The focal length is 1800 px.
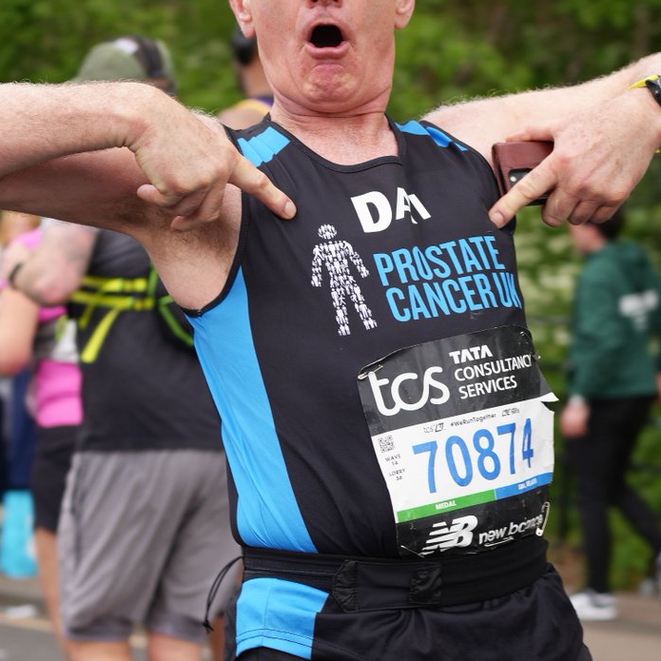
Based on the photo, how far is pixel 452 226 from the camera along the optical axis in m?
2.69

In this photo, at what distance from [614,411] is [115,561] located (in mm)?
4587

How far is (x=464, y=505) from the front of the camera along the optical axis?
2.57 m

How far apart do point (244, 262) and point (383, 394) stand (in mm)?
278

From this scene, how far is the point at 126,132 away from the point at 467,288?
1.89ft

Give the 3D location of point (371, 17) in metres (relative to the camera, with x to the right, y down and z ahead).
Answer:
(0.06, -0.47, 2.71)

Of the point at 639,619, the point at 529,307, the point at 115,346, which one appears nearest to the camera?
the point at 115,346

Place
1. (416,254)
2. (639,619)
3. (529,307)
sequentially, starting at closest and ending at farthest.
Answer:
1. (416,254)
2. (639,619)
3. (529,307)

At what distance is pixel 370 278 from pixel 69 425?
3270 mm

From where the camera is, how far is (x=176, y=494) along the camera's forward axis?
510 centimetres

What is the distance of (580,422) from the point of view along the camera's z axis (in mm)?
9150

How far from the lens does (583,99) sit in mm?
2997

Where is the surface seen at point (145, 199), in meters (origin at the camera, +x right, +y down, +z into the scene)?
(-0.26, -0.18, 2.48)

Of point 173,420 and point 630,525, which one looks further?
point 630,525

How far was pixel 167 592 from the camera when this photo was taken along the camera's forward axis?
5.19 meters

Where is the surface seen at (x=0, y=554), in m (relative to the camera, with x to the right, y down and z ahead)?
(-1.93, 1.31, 10.56)

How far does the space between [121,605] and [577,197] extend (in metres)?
2.74

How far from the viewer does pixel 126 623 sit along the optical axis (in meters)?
5.14

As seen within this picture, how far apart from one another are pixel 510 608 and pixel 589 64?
13.6 meters

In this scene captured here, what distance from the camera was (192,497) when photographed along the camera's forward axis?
202 inches

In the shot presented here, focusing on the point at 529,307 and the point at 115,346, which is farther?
the point at 529,307

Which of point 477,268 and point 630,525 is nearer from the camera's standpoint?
point 477,268

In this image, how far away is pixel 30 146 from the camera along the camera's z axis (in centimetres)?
237
